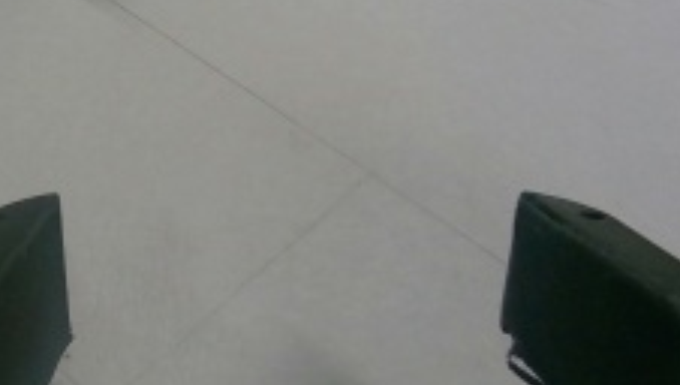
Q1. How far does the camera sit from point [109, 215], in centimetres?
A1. Roughly 16.6 cm from the viewpoint.

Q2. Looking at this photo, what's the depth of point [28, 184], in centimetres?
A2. Estimated at 17.0 cm.

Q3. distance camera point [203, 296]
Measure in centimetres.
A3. Roughly 15.5 cm from the viewpoint.

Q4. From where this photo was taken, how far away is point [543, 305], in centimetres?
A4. 9.6 cm, roughly.

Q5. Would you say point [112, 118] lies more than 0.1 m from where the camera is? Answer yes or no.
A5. Yes.

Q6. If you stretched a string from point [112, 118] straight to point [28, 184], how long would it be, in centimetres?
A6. About 3.2 cm apart.

